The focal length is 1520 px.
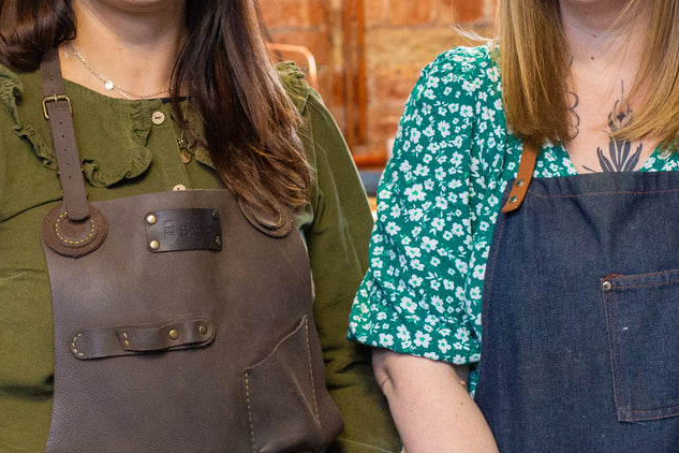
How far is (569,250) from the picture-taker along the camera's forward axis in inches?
61.1

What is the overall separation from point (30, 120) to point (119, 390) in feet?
0.98

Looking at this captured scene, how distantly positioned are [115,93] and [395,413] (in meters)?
0.46

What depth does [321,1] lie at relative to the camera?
3932 millimetres

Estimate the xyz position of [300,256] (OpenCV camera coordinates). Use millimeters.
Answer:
(-43, 32, 1677)

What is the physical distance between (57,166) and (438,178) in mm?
395

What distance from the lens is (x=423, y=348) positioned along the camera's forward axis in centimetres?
158

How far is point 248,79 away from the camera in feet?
5.61

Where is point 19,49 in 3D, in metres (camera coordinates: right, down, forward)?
(-0.34, -0.19, 1.62)

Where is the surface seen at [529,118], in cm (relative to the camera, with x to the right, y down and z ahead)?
(20, -11, 158)

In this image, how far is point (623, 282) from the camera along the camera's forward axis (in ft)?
5.03

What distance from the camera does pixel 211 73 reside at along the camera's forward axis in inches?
67.1

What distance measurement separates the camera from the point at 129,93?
1653 millimetres

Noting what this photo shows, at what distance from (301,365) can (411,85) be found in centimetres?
243

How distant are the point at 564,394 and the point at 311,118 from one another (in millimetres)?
476

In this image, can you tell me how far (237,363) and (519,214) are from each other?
329mm

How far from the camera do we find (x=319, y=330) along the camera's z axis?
1754 millimetres

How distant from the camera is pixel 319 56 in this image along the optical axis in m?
3.94
